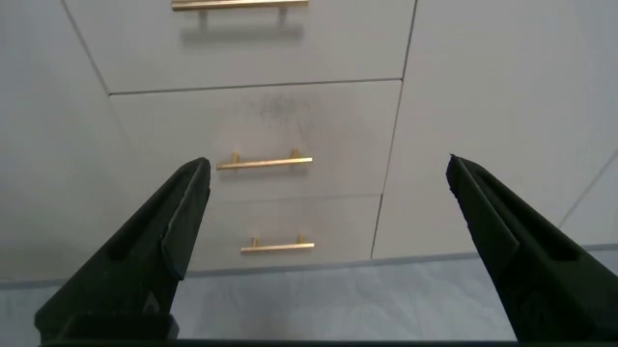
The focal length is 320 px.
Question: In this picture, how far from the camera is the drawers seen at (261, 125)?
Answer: 45.2 centimetres

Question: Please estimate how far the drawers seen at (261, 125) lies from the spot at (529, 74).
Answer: 37.6 centimetres

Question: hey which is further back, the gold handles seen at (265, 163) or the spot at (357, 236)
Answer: the spot at (357, 236)

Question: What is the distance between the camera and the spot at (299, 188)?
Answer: 54.0 centimetres

